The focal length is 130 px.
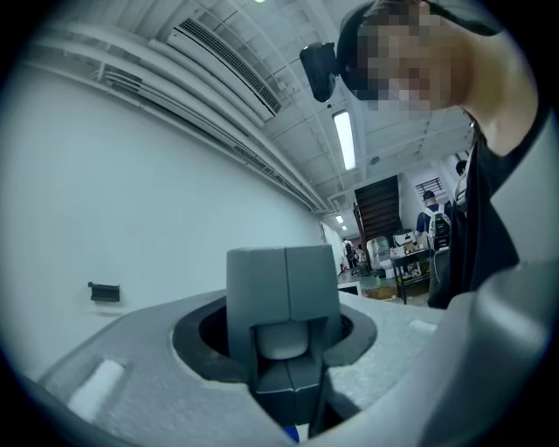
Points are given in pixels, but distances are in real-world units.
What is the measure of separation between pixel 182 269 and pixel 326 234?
4.323 meters

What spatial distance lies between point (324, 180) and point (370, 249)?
7.710ft

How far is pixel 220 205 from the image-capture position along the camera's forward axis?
4.158ft

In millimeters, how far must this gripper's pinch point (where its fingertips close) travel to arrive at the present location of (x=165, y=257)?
987

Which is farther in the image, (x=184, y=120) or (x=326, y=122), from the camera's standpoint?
(x=326, y=122)

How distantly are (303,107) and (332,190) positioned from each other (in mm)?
2479

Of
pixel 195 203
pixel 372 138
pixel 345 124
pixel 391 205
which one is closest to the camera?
pixel 195 203

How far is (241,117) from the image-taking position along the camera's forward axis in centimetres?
107.6

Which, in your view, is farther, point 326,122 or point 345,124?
point 326,122

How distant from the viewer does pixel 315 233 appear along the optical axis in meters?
3.664

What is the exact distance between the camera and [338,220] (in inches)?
185.23

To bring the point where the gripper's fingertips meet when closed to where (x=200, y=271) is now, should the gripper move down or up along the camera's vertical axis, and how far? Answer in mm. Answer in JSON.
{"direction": "down", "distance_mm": 335}

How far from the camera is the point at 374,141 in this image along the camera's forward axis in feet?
6.206

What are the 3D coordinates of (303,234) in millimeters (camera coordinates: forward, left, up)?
(2854, -599, -288)

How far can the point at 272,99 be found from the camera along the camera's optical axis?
1.069 m

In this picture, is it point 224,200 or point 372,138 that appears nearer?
point 224,200

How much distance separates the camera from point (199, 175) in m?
1.148

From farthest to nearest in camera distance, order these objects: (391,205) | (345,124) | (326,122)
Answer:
1. (391,205)
2. (326,122)
3. (345,124)

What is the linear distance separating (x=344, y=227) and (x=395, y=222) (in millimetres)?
1972

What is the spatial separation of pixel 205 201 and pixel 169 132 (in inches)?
31.97

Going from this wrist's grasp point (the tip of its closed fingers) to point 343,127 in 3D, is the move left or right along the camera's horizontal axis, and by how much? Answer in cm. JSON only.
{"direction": "right", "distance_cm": 80.3}

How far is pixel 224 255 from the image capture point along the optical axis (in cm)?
111.9

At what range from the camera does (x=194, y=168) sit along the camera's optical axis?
1109 mm

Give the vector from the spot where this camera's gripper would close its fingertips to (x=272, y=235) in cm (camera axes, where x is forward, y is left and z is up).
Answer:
(173.5, 6.7, -14.3)

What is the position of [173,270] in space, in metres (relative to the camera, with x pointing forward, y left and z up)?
(0.734, 0.697, -0.333)

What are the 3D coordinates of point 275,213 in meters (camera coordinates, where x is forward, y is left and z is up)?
(2.123, 0.011, 0.128)

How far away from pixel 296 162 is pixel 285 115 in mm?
961
